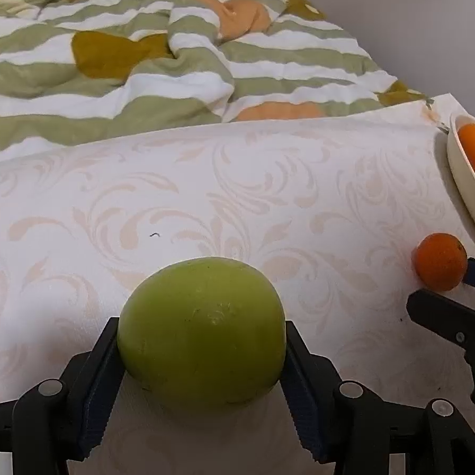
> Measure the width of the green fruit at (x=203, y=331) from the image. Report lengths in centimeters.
5.0 centimeters
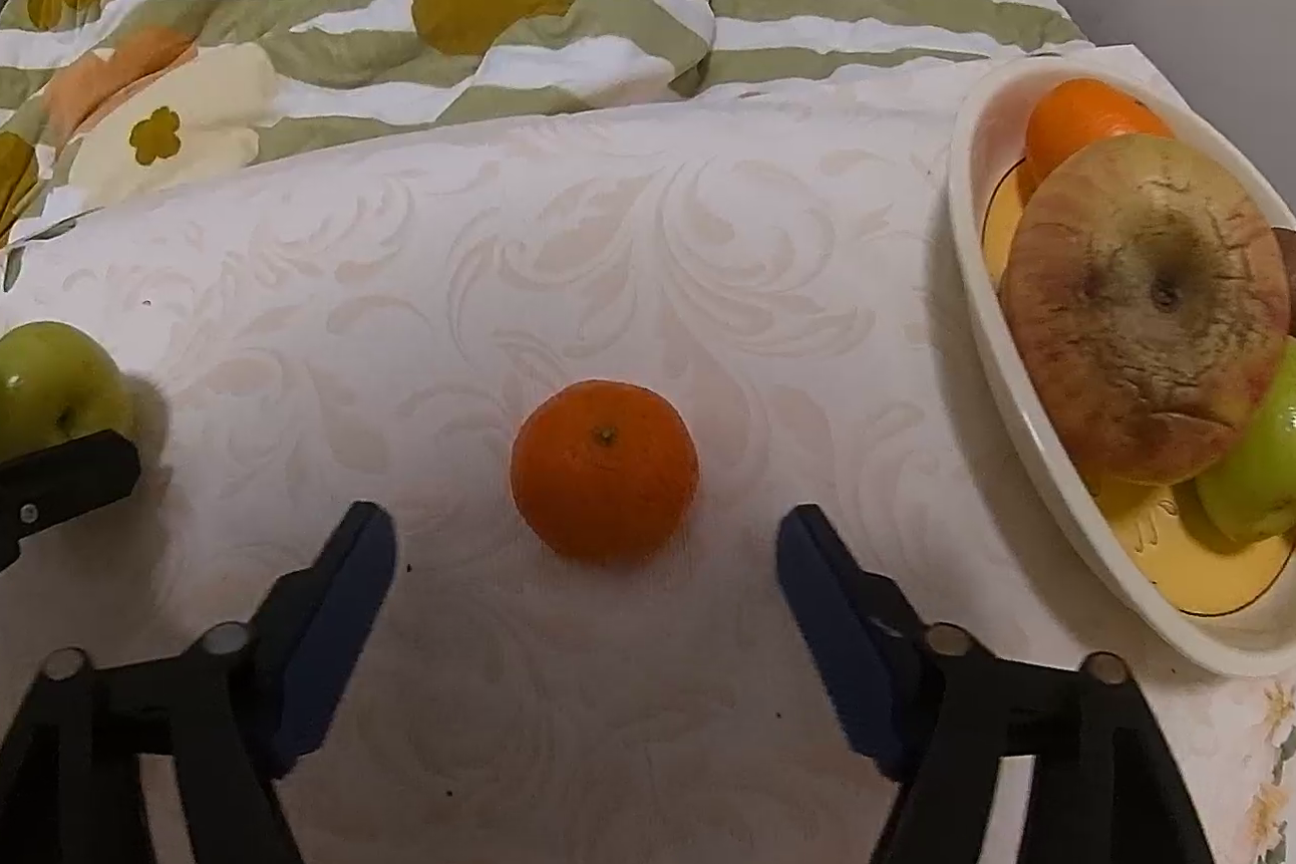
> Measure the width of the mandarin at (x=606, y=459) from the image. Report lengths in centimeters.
3.5 centimeters
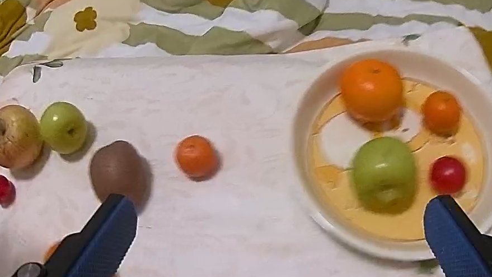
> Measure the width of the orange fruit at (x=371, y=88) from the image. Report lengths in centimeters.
5.5 centimeters
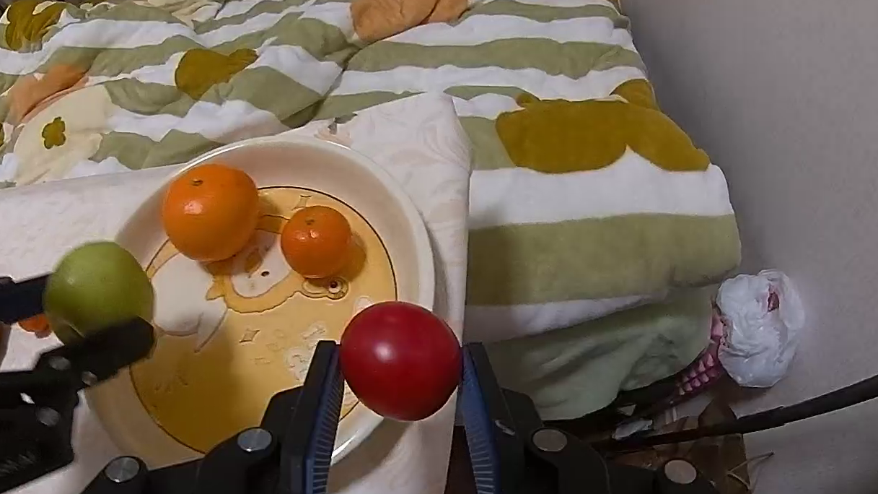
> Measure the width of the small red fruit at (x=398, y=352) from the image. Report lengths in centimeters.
3.3 centimeters
